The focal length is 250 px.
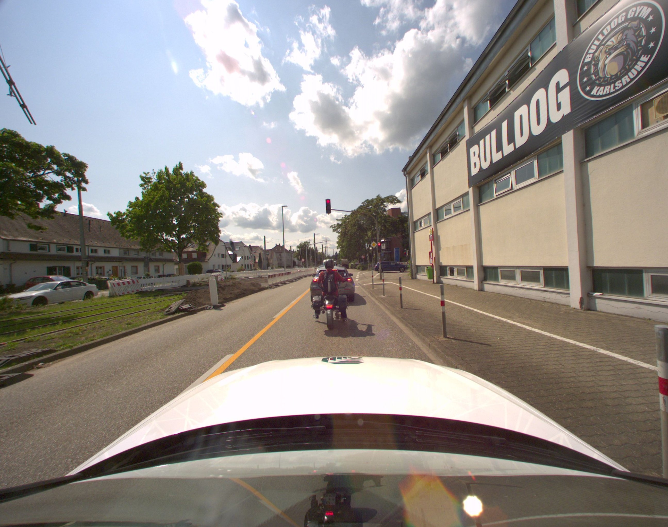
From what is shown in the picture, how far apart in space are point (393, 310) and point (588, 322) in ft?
13.7

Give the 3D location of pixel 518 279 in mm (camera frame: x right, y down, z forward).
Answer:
(5920, 578, 8236)

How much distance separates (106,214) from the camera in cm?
2167

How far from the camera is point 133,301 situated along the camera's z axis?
14302 millimetres

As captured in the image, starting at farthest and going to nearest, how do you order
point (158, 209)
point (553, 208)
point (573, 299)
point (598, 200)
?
point (158, 209), point (553, 208), point (573, 299), point (598, 200)

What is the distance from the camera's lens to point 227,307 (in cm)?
1030

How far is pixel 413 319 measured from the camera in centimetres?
611

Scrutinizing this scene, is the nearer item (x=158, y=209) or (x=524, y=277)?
(x=524, y=277)

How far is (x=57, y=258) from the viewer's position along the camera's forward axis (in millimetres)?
29561

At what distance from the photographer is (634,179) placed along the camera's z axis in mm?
4864

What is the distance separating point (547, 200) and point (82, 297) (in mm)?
23916

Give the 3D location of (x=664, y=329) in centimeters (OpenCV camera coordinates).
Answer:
(544, 111, 417)

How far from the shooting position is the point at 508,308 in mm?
6553

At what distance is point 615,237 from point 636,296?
123 centimetres

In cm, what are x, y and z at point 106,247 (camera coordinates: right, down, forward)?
(-3353, -206, 3608)

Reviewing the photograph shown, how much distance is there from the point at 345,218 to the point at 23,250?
58.5 metres

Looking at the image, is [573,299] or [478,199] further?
[478,199]

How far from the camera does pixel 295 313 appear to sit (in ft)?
25.9

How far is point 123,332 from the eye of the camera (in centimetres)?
642

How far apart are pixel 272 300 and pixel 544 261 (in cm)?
1005

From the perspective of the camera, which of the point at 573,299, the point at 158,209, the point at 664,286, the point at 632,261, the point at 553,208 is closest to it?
the point at 664,286

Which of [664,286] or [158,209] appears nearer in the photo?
[664,286]

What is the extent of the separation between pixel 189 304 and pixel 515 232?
12.4m
